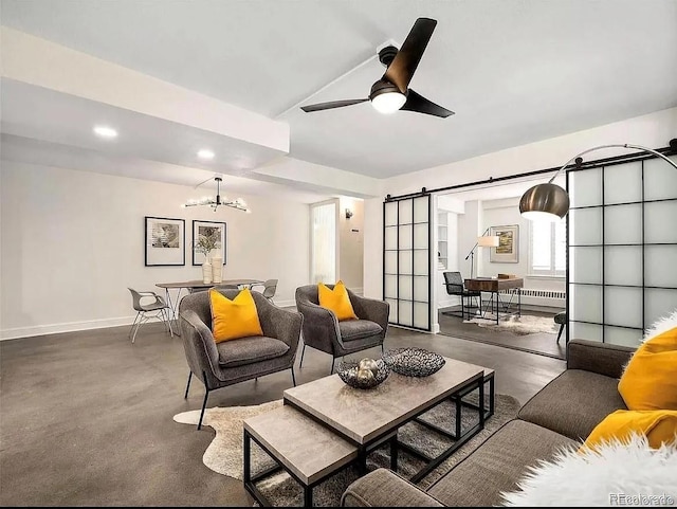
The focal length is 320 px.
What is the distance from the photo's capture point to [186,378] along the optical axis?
290 cm

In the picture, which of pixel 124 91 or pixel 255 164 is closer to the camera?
pixel 124 91

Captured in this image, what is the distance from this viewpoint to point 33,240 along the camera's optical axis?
14.7 ft

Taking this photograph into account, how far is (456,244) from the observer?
25.0ft

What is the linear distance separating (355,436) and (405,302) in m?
3.91

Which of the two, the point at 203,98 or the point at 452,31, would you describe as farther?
the point at 203,98

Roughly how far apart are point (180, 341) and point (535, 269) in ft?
22.4

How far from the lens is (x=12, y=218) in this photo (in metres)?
4.35

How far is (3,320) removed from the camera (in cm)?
427

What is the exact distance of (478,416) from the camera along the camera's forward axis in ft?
7.24

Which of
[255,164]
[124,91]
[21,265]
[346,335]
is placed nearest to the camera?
[124,91]

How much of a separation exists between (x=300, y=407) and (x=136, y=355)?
287 cm

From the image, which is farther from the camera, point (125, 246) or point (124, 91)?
point (125, 246)

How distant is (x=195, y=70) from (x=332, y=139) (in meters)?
1.62

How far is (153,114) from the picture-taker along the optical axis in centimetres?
242

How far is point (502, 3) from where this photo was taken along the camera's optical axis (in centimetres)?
168

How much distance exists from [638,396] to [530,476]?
0.89 meters

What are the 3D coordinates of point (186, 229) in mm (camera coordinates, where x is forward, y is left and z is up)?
(5805, 2752, 460)

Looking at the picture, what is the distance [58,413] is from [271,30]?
2.89 metres

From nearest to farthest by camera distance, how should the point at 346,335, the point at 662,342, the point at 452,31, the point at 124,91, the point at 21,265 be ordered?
the point at 662,342
the point at 452,31
the point at 124,91
the point at 346,335
the point at 21,265

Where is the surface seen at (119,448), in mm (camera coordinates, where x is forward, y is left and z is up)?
(1794, 1230, -1084)

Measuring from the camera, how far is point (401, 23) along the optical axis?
1.82 meters

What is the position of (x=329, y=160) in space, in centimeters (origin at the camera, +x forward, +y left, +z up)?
(441, 12, 130)
